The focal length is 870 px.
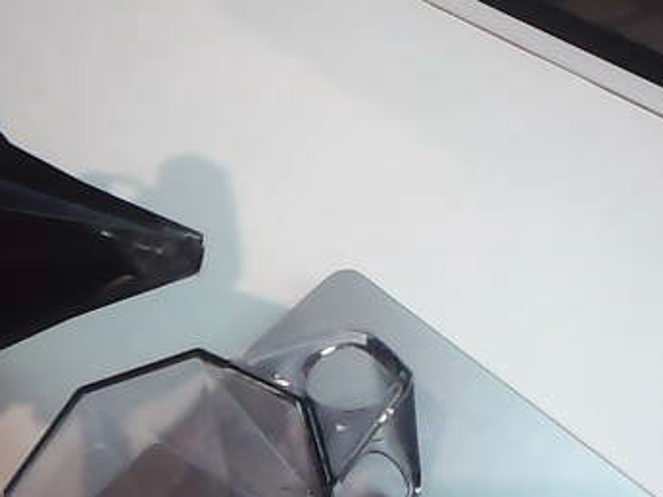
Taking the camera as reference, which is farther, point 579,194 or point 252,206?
point 252,206

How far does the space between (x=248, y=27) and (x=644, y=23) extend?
0.199 m

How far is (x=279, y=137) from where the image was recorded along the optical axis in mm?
423

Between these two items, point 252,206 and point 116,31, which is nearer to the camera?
point 252,206

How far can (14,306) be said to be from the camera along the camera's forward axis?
241 millimetres

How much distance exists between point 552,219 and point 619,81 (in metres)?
0.083

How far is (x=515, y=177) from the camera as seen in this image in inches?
15.16

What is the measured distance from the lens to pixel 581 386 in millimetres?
326

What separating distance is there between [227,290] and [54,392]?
8.3 cm

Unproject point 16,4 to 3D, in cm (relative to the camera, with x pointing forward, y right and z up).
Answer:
(51.6, -18.3, 14.1)

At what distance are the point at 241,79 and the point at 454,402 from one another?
218 millimetres

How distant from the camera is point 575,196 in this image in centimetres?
37.4

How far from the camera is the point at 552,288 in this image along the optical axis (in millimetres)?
351

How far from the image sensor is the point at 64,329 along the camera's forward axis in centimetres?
38.2

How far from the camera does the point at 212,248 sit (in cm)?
39.2

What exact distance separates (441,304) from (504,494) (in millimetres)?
91

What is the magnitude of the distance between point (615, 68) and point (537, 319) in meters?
0.139

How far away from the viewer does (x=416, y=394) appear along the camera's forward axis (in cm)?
31.0

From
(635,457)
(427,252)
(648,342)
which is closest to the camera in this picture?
(635,457)

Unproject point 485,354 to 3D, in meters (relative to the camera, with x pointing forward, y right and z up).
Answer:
(0.340, 0.060, -0.041)

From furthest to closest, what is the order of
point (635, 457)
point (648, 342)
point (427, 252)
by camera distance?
1. point (427, 252)
2. point (648, 342)
3. point (635, 457)

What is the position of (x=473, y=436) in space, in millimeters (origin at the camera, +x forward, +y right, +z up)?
(300, 49, -65)

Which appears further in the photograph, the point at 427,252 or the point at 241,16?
the point at 241,16
